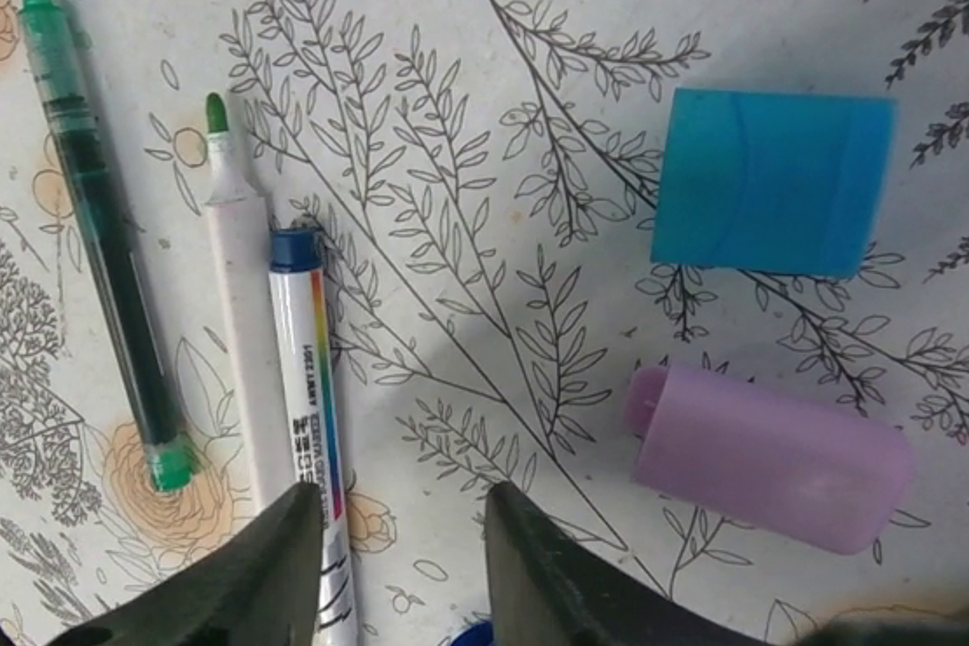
Q: What left-right shift would put the TCP in line with the green cap at pixel column 168, row 458 in cm?
A: 5.8 centimeters left
Q: Which one is closer to the fingertips here, the blue cap at pixel column 776, row 156 or the white pen at pixel column 292, row 255?
A: the white pen
Q: Camera distance of the lilac cap at pixel column 776, row 458 in cm?
A: approximately 12.1 centimeters
Q: Left/right offset of the lilac cap at pixel column 776, row 458 with respect to the end effector in cm?
A: 6.1 centimeters right
